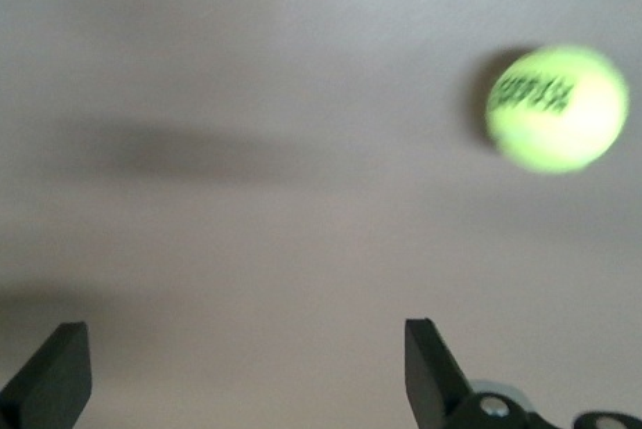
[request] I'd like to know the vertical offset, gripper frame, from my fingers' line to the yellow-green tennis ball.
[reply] Up 6.2 centimeters
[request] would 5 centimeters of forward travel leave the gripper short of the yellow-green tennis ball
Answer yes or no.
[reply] Yes
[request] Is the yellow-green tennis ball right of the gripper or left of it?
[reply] Right
